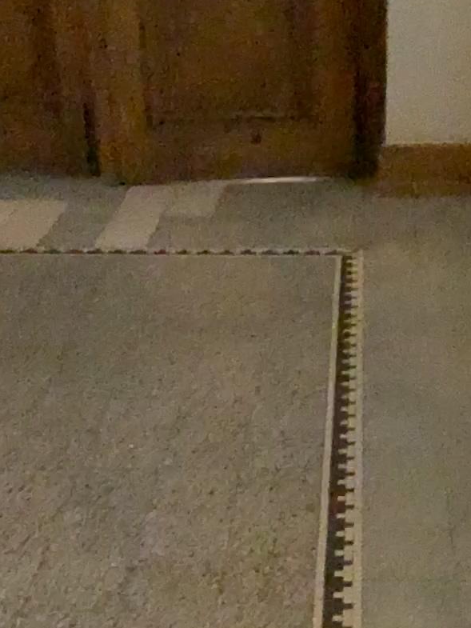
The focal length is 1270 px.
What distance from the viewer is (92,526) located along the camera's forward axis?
2897 millimetres

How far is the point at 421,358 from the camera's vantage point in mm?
3702

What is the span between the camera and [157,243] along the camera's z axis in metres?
4.79

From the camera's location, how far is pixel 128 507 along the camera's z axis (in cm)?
297

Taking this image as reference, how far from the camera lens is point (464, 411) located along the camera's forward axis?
3.35 metres

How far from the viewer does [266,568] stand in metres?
2.69

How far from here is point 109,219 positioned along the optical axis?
5074 millimetres

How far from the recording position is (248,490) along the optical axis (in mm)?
3020

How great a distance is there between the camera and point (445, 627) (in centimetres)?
245
